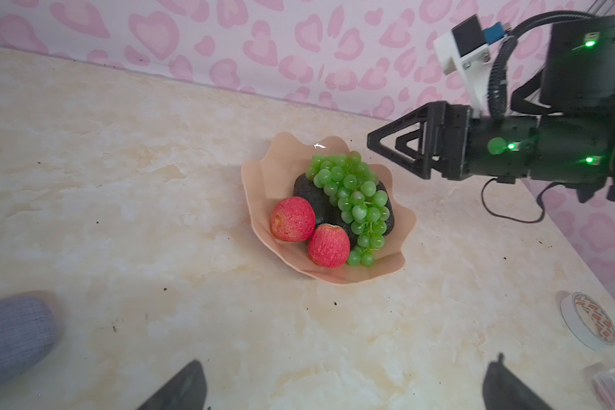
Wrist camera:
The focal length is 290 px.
The fruit bowl at (270, 175), relative to the gripper: left side or right side?
=> left
From fingertips to the red fruit at (293, 216), what's the distance? No need to be exact.
=> 273 mm
How far does the TCP still need to travel forward to reach the level of the fruit bowl at (270, 175)? No need to be exact.
=> 334 mm
